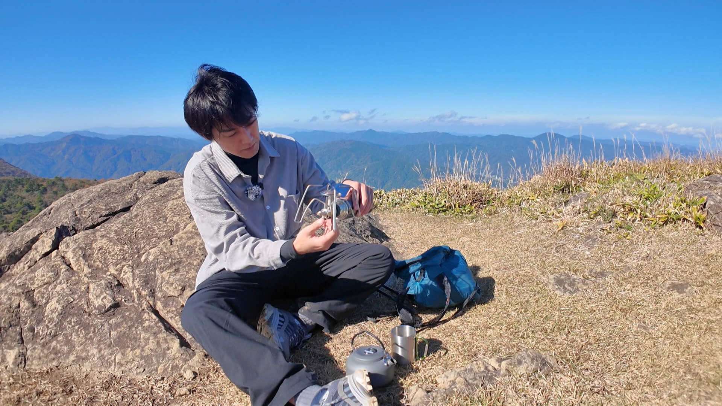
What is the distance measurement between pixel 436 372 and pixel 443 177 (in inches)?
215

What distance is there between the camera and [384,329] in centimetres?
304

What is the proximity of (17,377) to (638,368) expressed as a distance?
3795 millimetres

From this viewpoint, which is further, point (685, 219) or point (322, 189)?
point (685, 219)

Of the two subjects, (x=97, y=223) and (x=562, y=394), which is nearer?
(x=562, y=394)

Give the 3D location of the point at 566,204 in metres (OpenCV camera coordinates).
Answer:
(2.96, 0.02, 5.76)

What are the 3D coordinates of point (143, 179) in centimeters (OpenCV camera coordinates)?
(-257, -28, 474)

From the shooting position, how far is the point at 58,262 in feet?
10.9

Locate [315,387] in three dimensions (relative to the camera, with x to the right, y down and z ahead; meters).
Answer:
(-0.23, 0.91, 1.99)

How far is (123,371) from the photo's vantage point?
2.62 m

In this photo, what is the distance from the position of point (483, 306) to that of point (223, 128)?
2.36 metres

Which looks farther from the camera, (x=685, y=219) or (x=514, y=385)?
(x=685, y=219)

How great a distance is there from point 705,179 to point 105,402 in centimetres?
661

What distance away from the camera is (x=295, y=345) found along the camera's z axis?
282 centimetres

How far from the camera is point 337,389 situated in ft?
6.53

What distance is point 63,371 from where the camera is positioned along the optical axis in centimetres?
263

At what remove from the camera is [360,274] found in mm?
2967

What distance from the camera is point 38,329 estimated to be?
9.36ft

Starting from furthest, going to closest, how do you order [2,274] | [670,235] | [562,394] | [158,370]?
[670,235]
[2,274]
[158,370]
[562,394]

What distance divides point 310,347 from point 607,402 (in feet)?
5.92

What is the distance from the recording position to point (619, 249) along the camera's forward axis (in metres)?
3.99

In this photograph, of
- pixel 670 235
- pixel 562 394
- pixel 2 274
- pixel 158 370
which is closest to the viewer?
pixel 562 394

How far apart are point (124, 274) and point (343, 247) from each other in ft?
5.84
